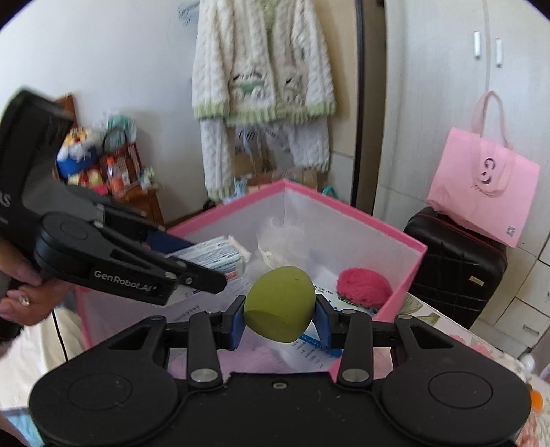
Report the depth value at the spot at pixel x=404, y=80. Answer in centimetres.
Around 64.9 cm.
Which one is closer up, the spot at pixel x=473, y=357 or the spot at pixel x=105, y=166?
The spot at pixel x=473, y=357.
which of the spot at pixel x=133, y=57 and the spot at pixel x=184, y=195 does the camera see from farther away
The spot at pixel x=184, y=195.
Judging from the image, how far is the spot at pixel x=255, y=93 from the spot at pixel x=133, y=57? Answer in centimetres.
Around 78.6 cm.
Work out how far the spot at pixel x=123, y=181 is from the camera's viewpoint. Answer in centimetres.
Around 96.7 cm.
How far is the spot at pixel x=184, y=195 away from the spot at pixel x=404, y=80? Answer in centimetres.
Around 132.4 cm.
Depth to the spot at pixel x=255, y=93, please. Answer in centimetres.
Around 77.7 cm.
